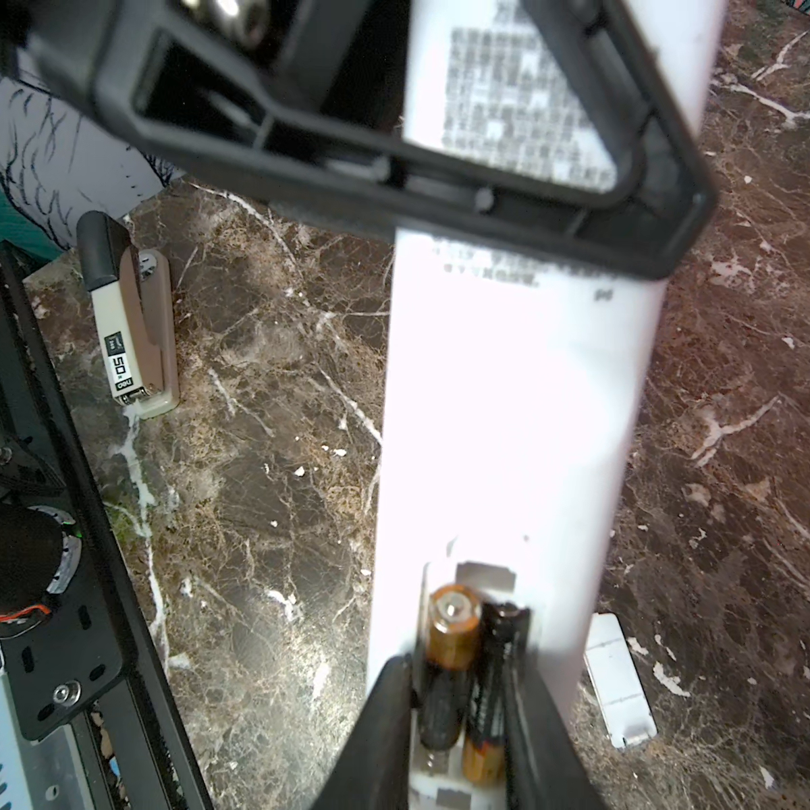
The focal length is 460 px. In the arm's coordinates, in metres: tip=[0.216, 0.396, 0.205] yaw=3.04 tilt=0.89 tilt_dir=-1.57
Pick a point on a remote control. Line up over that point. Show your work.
Remote control: at (513, 420)
Spot straight below the gripper: (450, 679)
Gap right in the image ≈ 0.015 m
Gap up in the image ≈ 0.042 m
Image right, in the arm's axes = (cos(yaw), sin(yaw)) = (cos(3.04), sin(3.04)) = (-0.995, 0.101)
Image up, in the arm's axes = (-sin(yaw), cos(yaw)) = (-0.101, -0.995)
Move = gap right × image right + gap up × image up = 0.015 × (-0.995, 0.101) + 0.042 × (-0.101, -0.995) = (-0.019, -0.040) m
Target = tip + move = (0.216, 0.396) + (-0.019, -0.040) = (0.197, 0.356) m
Length of the move = √((-0.019)² + (-0.040)²) = 0.044 m
Already lined up (within 0.02 m)? 0.044 ≥ 0.02, so no
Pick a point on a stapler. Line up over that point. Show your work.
Stapler: at (135, 329)
Spot straight below the gripper: (450, 679)
Gap right in the image ≈ -0.256 m
Gap up in the image ≈ 0.203 m
Image right, in the arm's axes = (cos(yaw), sin(yaw)) = (cos(3.04), sin(3.04)) = (-0.995, 0.101)
Image up, in the arm's axes = (-sin(yaw), cos(yaw)) = (-0.101, -0.995)
Move = gap right × image right + gap up × image up = -0.256 × (-0.995, 0.101) + 0.203 × (-0.101, -0.995) = (0.234, -0.228) m
Target = tip + move = (0.216, 0.396) + (0.234, -0.228) = (0.450, 0.168) m
Length of the move = √(0.234² + (-0.228)²) = 0.327 m
Already lined up (within 0.02 m)? 0.327 ≥ 0.02, so no
